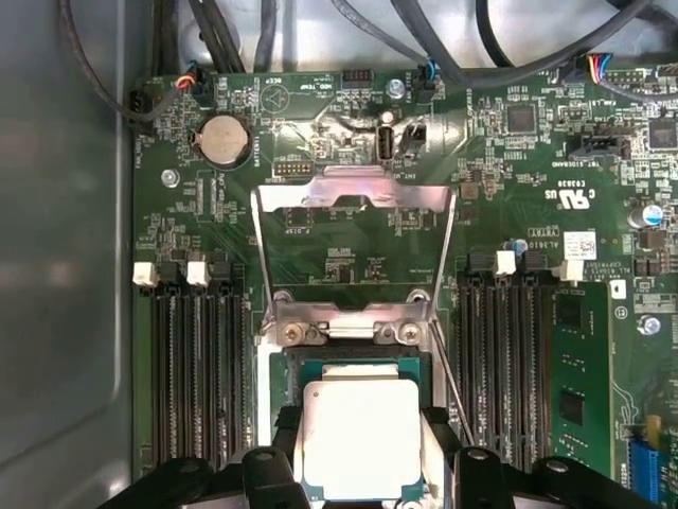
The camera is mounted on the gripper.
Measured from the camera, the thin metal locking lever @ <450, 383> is 16.8 cm away.
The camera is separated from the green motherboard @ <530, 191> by 17.2 cm.
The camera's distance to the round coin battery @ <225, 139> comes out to 16.9 cm.
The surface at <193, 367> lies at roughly 17.0 cm from the camera.
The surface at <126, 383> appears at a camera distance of 16.9 cm.
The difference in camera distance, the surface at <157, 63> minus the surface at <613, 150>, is 2.6 cm.
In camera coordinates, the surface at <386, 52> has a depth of 18.8 cm.
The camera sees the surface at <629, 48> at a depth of 18.4 cm.
